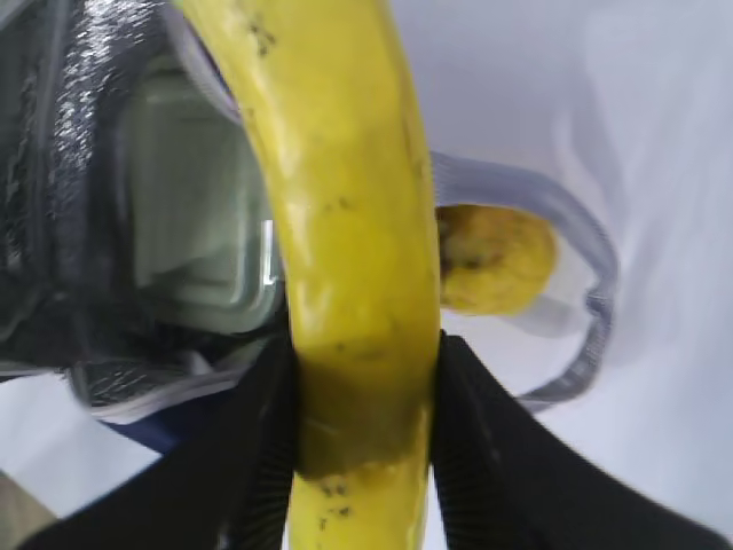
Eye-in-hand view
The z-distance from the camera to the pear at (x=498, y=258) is 0.232 metres.
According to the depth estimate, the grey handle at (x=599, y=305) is 0.283 metres from the camera.
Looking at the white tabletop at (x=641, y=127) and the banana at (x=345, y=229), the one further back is the white tabletop.
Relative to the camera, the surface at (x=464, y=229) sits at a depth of 0.228 metres.
